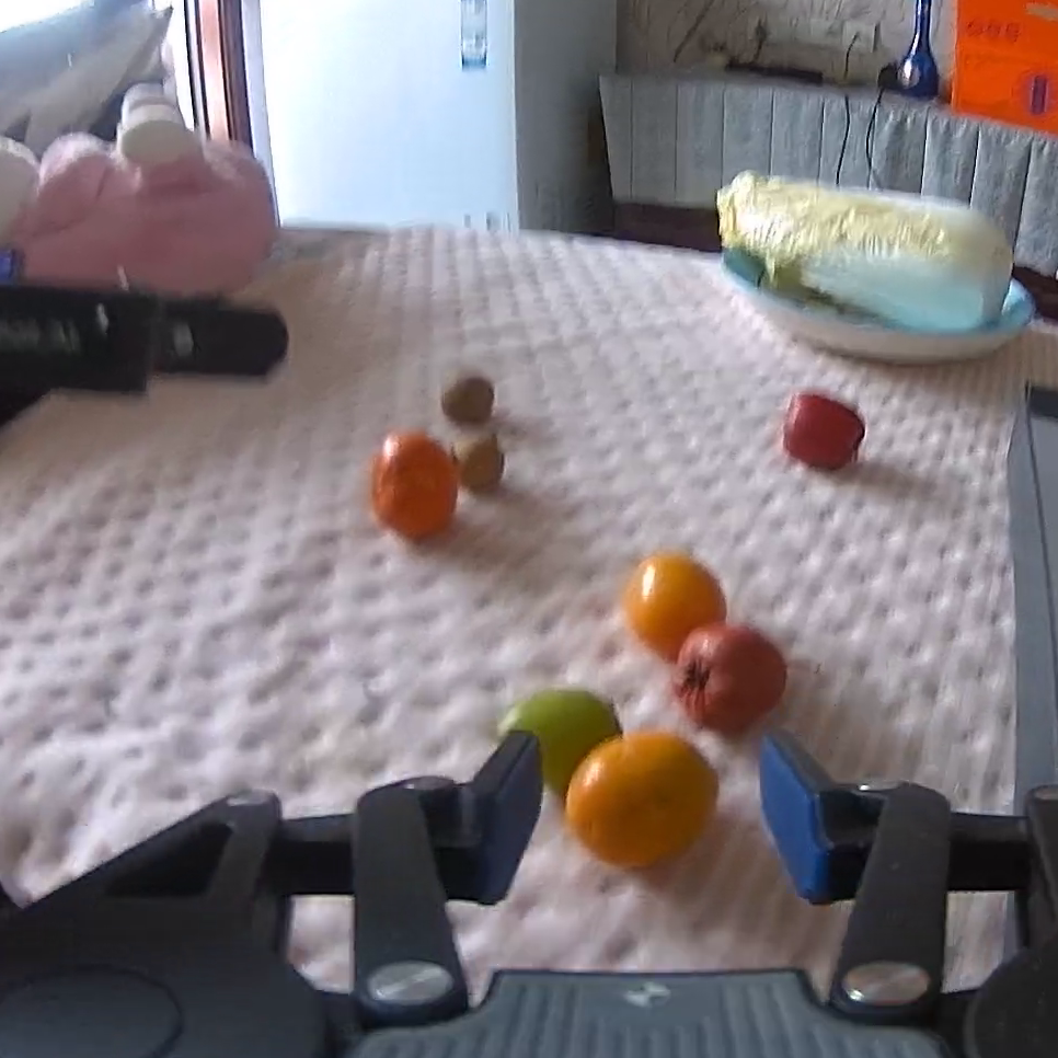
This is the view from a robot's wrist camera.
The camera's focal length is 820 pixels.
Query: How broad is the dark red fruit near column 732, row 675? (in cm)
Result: approximately 3.1 centimeters
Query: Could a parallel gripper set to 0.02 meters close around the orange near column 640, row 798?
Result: no
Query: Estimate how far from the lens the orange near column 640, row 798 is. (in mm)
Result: approximately 183 millimeters
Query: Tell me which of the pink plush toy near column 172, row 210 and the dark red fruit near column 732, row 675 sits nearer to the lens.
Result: the dark red fruit
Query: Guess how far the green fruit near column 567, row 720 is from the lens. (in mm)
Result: approximately 207 millimeters
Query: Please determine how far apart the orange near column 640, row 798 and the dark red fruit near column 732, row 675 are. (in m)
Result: approximately 0.050 meters
